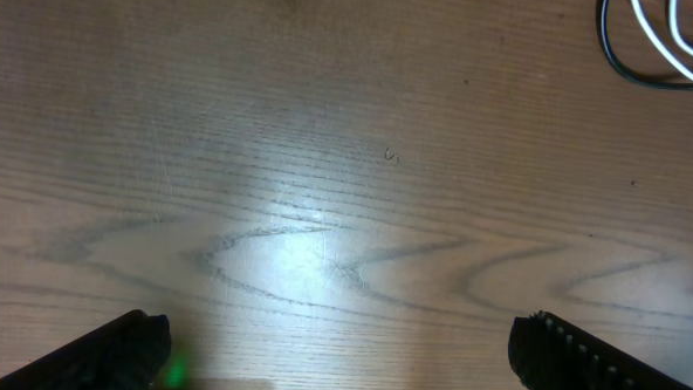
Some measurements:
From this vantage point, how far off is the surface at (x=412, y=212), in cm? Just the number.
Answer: 28.2
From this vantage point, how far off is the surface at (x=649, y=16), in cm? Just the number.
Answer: 24.2
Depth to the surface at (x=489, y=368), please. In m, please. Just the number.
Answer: 0.369
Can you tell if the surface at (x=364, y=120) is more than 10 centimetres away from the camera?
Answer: Yes
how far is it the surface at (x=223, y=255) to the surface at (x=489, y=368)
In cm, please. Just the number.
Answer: 27.7
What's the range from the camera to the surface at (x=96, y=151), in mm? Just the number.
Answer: 236
